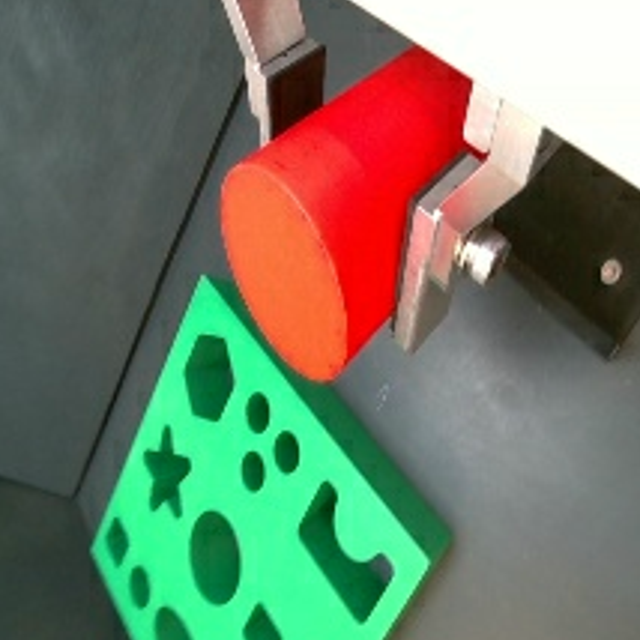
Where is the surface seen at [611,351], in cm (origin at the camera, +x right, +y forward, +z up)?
(13.1, 20.9, -1.1)

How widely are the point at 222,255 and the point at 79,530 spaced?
287 mm

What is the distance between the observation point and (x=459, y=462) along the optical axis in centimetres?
30.8

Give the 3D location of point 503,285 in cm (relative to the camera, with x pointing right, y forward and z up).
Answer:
(11.8, 30.0, 1.6)

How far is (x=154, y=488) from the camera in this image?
1.274 ft

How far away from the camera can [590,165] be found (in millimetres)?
273

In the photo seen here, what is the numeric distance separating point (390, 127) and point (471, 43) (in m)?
0.06

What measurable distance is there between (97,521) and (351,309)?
1.600 ft

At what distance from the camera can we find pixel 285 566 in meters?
0.31

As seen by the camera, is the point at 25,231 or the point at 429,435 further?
the point at 25,231

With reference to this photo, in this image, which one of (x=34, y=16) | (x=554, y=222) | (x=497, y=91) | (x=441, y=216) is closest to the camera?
(x=497, y=91)

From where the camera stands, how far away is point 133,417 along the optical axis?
0.48 m

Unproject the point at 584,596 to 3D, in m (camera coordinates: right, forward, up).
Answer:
(0.155, 0.266, -0.121)

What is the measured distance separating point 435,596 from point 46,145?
1.362ft

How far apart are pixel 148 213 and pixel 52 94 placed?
0.10 m

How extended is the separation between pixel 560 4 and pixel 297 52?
9.3cm

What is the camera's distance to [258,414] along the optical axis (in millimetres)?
350

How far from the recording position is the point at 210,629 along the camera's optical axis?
1.132 feet

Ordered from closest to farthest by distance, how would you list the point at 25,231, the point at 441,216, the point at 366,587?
the point at 441,216
the point at 366,587
the point at 25,231

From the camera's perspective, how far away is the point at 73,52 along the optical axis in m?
0.39

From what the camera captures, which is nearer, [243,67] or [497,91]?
[497,91]

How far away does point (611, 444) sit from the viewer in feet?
0.87

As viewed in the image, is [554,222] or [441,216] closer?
[441,216]
